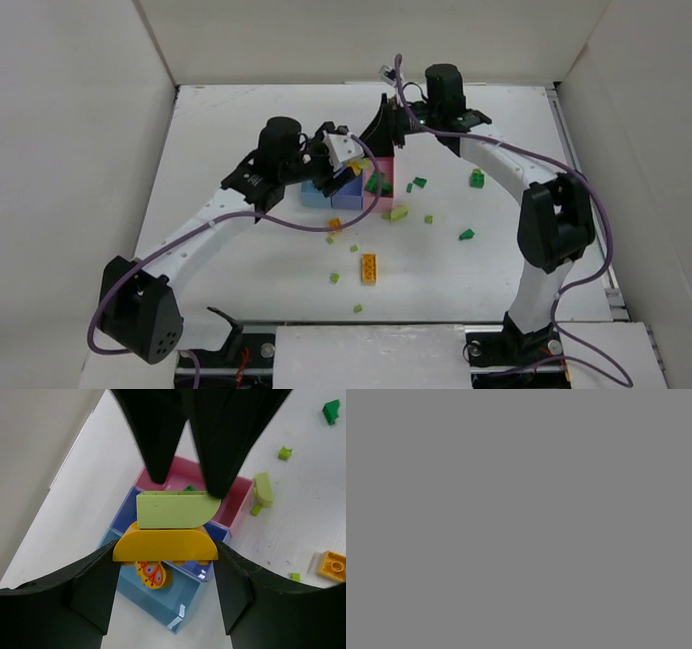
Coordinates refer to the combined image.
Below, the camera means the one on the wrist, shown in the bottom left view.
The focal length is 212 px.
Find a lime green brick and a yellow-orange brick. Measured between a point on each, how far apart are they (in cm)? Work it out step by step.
Lime green brick: at (175, 509), depth ≈ 11.9 cm
Yellow-orange brick: at (165, 543), depth ≈ 12.4 cm
Gap across the image ≈ 2.0 cm
Depth gap = 12.4 − 11.9 = 0.5 cm
Total distance = √(gap across the image² + depth gap²) = √(2.0² + 0.5²) = 2.1 cm
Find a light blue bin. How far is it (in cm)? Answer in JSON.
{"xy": [168, 611], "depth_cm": 32.5}
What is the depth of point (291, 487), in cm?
33.4
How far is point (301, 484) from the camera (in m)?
0.330
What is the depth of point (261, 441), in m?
0.369
